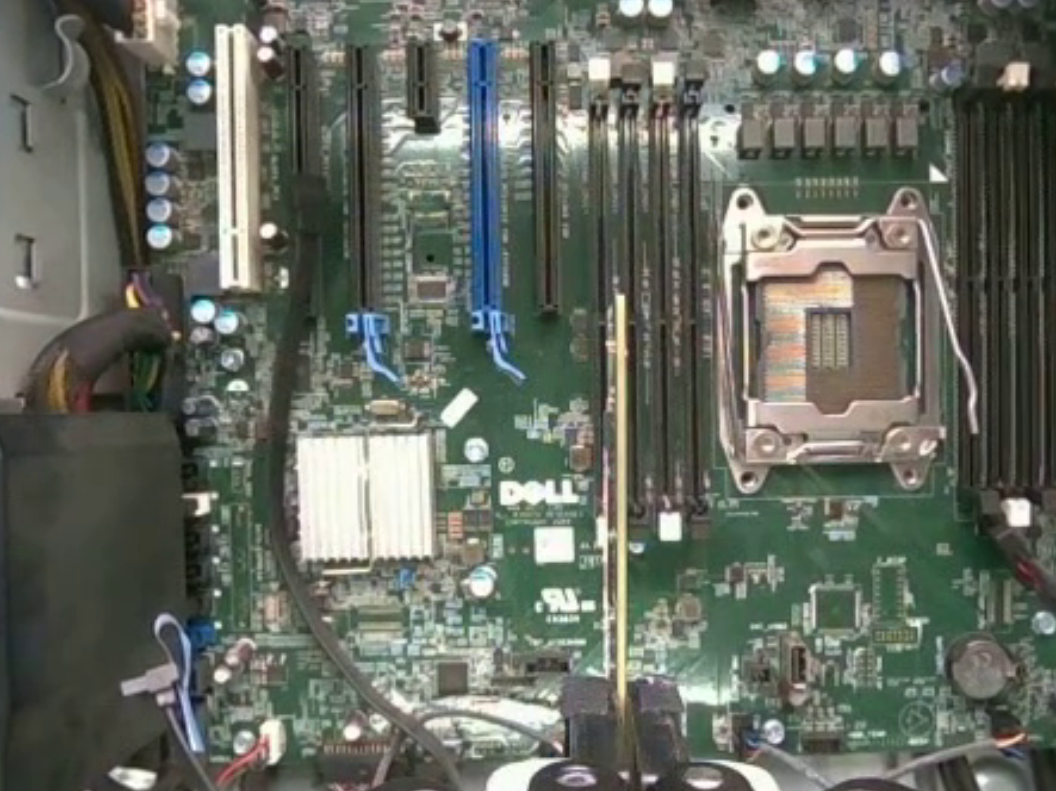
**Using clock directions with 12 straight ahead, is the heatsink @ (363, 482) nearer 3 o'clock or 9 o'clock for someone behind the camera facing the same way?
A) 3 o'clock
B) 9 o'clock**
B

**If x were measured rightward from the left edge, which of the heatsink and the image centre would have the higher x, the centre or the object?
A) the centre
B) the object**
A

